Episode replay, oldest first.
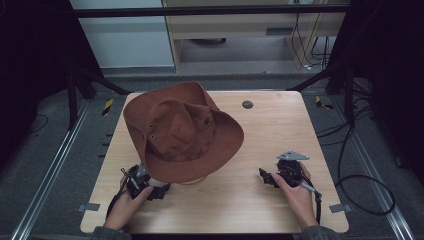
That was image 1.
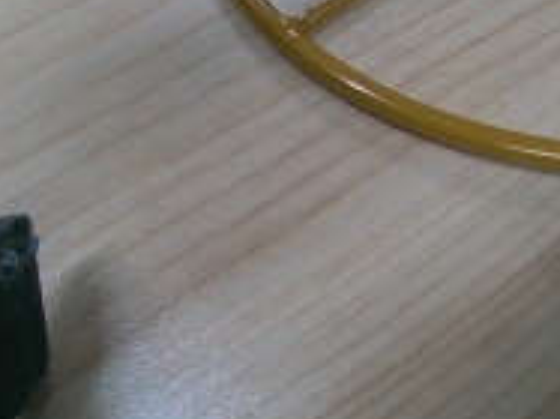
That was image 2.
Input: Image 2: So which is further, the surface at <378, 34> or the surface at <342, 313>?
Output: the surface at <378, 34>
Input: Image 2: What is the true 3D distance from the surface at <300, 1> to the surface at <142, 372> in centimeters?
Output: approx. 7.7 cm
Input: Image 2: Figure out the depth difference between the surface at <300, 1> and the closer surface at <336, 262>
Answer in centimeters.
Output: approx. 2.2 cm
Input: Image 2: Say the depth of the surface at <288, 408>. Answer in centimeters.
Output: approx. 9.9 cm
